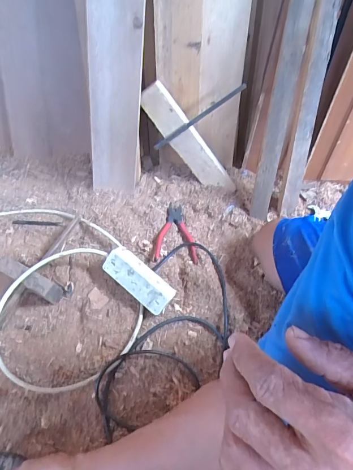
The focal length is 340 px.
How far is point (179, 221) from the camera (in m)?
0.819
